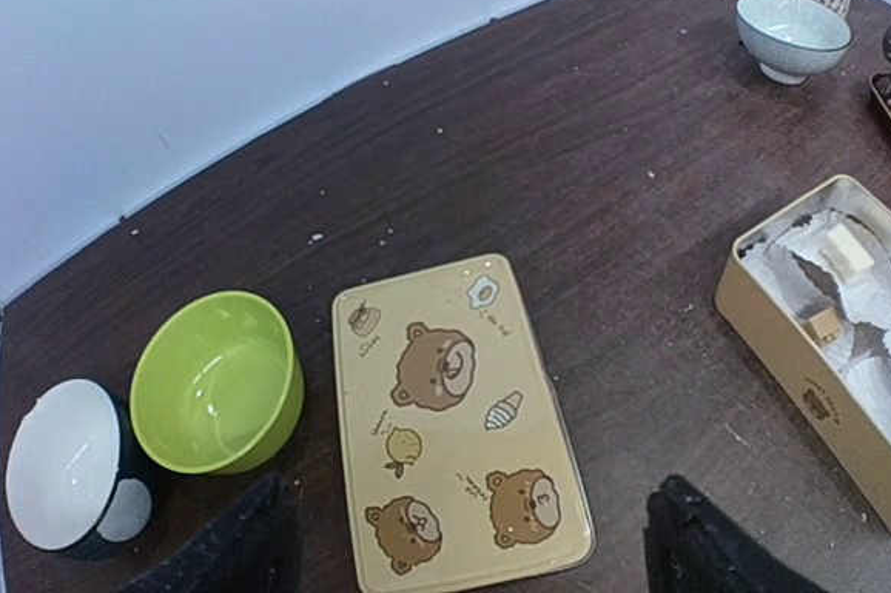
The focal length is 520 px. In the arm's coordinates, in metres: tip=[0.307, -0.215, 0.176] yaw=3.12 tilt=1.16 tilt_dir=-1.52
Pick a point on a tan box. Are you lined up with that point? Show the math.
Tan box: at (771, 345)
Where the gripper would land if lowered vertically: (533, 572)
Offset right in the picture: about 0.136 m
Offset up in the picture: about 0.097 m
Picture right, in the arm's axes = (cos(yaw), sin(yaw)) = (cos(3.12), sin(3.12)) = (-1.000, 0.022)
Picture up, in the arm's axes = (-sin(yaw), cos(yaw)) = (-0.022, -1.000)
Move = offset right * picture right + offset up * picture up = 0.136 * (-1.000, 0.022) + 0.097 * (-0.022, -1.000) = (-0.138, -0.094) m
New position = tip + move = (0.307, -0.215) + (-0.138, -0.094) = (0.169, -0.309) m
Length of the move = sqrt((-0.138)^2 + (-0.094)^2) = 0.167 m
Lined up (within 0.02 m)? 0.167 >= 0.02, so no
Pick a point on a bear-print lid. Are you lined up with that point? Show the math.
Bear-print lid: at (466, 493)
Where the gripper would land if lowered vertically: (533, 572)
Offset right in the picture: about -0.031 m
Offset up in the picture: about 0.041 m
Picture right, in the arm's axes = (cos(yaw), sin(yaw)) = (cos(3.12), sin(3.12)) = (-1.000, 0.022)
Picture up, in the arm's axes = (-sin(yaw), cos(yaw)) = (-0.022, -1.000)
Move = offset right * picture right + offset up * picture up = -0.031 * (-1.000, 0.022) + 0.041 * (-0.022, -1.000) = (0.030, -0.042) m
New position = tip + move = (0.307, -0.215) + (0.030, -0.042) = (0.337, -0.257) m
Length of the move = sqrt(0.030^2 + (-0.042)^2) = 0.052 m
Lined up (within 0.02 m)? 0.052 >= 0.02, so no
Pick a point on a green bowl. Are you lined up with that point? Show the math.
Green bowl: at (216, 396)
Where the gripper would land if lowered vertically: (533, 572)
Offset right in the picture: about -0.192 m
Offset up in the picture: about 0.099 m
Picture right, in the arm's axes = (cos(yaw), sin(yaw)) = (cos(3.12), sin(3.12)) = (-1.000, 0.022)
Picture up, in the arm's axes = (-sin(yaw), cos(yaw)) = (-0.022, -1.000)
Move = offset right * picture right + offset up * picture up = -0.192 * (-1.000, 0.022) + 0.099 * (-0.022, -1.000) = (0.190, -0.103) m
New position = tip + move = (0.307, -0.215) + (0.190, -0.103) = (0.497, -0.318) m
Length of the move = sqrt(0.190^2 + (-0.103)^2) = 0.216 m
Lined up (within 0.02 m)? 0.216 >= 0.02, so no
